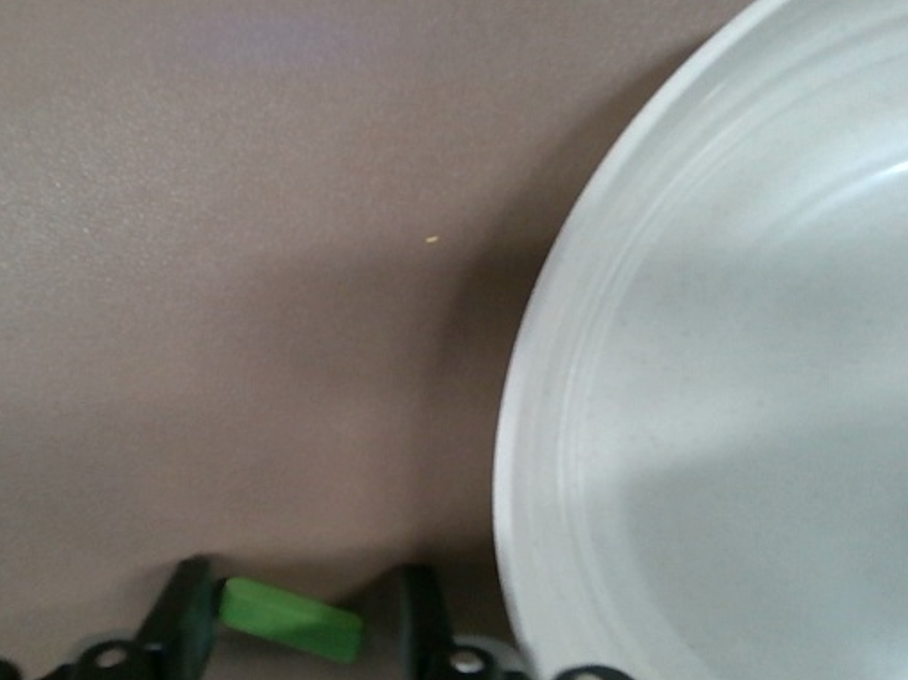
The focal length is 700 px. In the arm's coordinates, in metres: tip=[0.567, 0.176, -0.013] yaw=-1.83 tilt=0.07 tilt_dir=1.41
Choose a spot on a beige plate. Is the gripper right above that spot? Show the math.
Beige plate: at (725, 458)
Spot straight below the gripper: (306, 603)
Error right in the picture ≈ 0.088 m
Error up in the picture ≈ 0.039 m
Picture right, in the arm's axes = (cos(yaw), sin(yaw)) = (cos(-1.83), sin(-1.83)) = (-0.256, -0.967)
Picture up, in the arm's axes = (-sin(yaw), cos(yaw)) = (0.967, -0.256)
Move = error right · picture right + error up · picture up = 0.088 · (-0.256, -0.967) + 0.039 · (0.967, -0.256) = (0.015, -0.095) m
Target = tip + move = (0.567, 0.176) + (0.015, -0.095) = (0.582, 0.081) m
Distance to move = √(0.015² + (-0.095)²) = 0.096 m
Lined up (within 0.02 m)? 0.096 ≥ 0.02, so no
